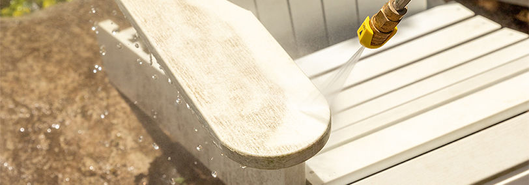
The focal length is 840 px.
**How much further from the lens than the surface at [187, 82] is the surface at [482, 88] (meters)? Number only.**
0.22

**What distance is the white wooden plank at pixel [422, 70] from the camera at (meters)? Number only.**
1.34

**The surface at [482, 88] from the white wooden plank at pixel [422, 70], distance (meters)? Number only.**
0.10

**Calculate the distance from the surface at [187, 82] to the surface at [376, 130]. [meters] Number only.**
0.32

